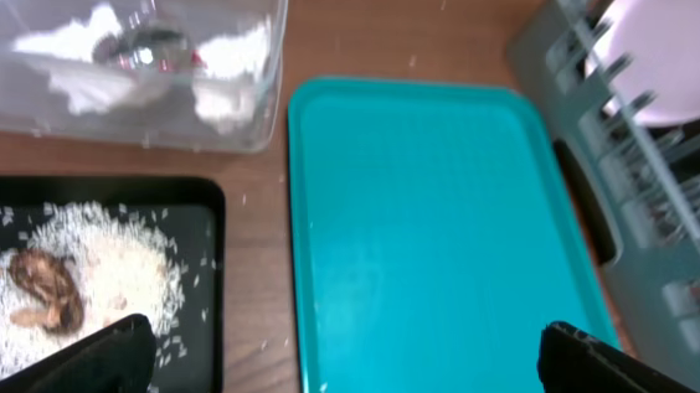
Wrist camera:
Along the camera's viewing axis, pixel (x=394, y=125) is 17.7 inches out.
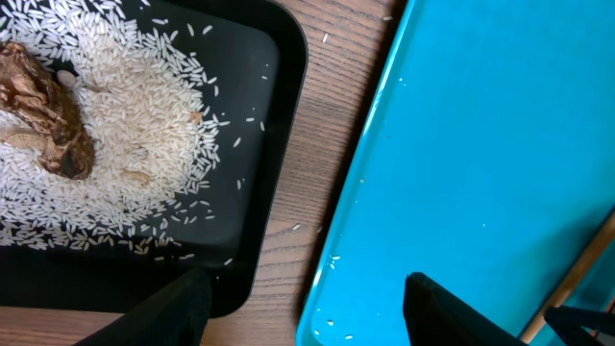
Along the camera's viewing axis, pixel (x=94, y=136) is 6.9 inches out.
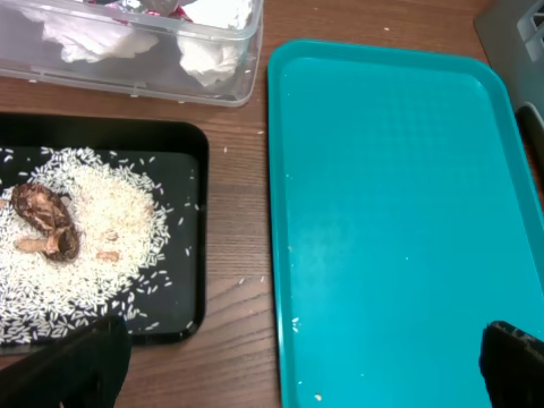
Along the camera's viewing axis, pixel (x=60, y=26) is 12.4 inches out.
